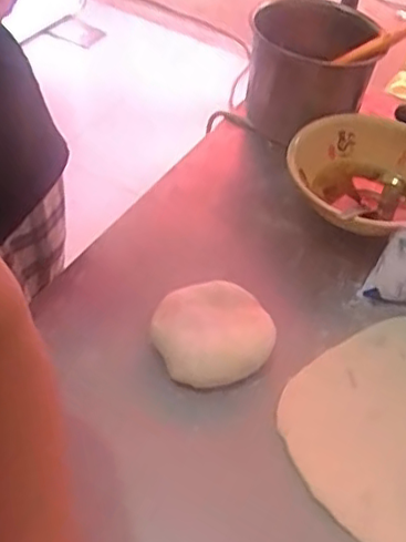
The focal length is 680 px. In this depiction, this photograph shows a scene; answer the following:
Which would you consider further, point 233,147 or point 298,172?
point 233,147

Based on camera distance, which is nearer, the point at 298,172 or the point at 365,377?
the point at 365,377

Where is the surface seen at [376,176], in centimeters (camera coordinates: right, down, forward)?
(19.6, -10.6, 76.4)

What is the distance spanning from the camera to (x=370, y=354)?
2.004 feet

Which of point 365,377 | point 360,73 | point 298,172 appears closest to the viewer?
point 365,377

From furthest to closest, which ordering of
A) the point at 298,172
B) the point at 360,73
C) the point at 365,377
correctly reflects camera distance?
the point at 360,73
the point at 298,172
the point at 365,377

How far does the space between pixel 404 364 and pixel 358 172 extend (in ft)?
0.852

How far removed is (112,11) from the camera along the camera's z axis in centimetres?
263.3

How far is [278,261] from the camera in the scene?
71.0 cm

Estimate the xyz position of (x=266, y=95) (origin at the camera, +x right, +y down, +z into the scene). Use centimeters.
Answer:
(7.2, -19.7, 77.7)

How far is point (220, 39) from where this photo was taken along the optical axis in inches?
97.91

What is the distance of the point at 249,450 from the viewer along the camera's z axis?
0.607 meters

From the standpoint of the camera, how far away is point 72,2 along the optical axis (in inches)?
103.15

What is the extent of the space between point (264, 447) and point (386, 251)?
21.9cm

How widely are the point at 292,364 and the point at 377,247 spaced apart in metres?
0.140

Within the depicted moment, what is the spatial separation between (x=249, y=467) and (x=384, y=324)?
0.180 metres

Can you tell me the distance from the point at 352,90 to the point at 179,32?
1.857 metres

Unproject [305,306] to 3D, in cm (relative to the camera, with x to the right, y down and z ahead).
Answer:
(10.3, 3.5, 67.5)

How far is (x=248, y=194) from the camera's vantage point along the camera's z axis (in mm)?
751

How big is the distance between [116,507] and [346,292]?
0.308m

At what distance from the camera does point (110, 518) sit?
0.483m

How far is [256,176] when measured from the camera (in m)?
0.760

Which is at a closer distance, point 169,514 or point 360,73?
point 169,514
